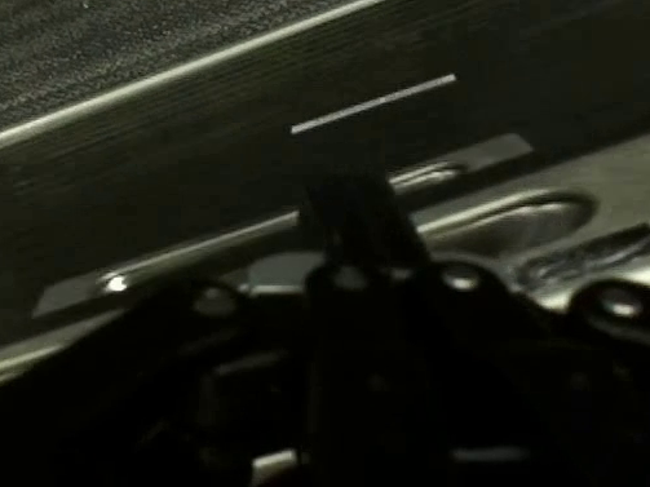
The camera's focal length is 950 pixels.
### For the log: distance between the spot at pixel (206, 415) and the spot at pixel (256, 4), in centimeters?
68.1 centimeters.

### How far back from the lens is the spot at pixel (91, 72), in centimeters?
77.3 centimeters.

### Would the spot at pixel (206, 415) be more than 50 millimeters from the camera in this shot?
Yep.

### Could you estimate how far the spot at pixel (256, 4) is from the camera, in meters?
0.766 meters.

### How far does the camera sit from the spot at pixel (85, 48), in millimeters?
767 millimeters.

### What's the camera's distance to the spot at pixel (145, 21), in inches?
30.1 inches.

